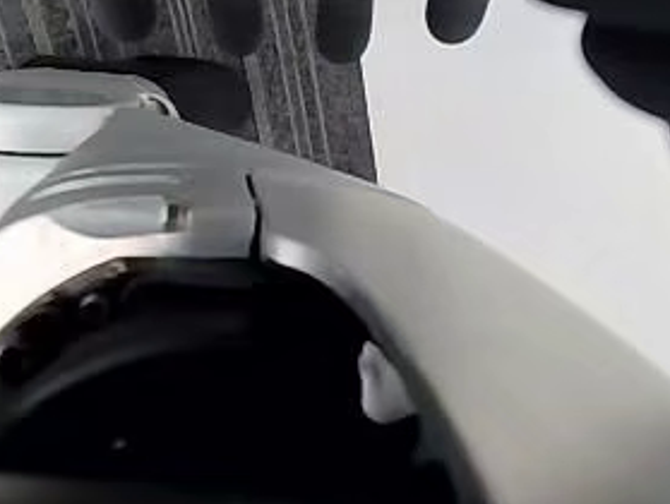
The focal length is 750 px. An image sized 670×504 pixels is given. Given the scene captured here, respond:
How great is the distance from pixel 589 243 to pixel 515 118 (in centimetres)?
9.4

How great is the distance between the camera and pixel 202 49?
63.8 centimetres

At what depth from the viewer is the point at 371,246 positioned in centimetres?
9.2

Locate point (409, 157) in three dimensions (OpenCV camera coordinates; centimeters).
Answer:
(6.6, -8.5, 66.0)

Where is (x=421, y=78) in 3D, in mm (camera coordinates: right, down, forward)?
(68, -138, 583)

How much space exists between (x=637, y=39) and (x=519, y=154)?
1.386ft

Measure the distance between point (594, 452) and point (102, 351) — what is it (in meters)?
0.060

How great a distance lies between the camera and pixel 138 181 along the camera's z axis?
11.5cm

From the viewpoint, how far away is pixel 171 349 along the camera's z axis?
0.312 ft

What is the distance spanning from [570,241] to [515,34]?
5.03 inches

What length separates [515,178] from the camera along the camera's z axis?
0.487 meters

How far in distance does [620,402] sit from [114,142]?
10.9cm

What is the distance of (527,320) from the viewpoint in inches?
3.41

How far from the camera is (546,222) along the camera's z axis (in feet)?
1.527

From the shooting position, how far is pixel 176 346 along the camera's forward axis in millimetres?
95

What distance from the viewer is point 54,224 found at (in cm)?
11.0

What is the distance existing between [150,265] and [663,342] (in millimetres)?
349

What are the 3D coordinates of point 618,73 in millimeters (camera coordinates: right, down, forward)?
(25, -16, 65)
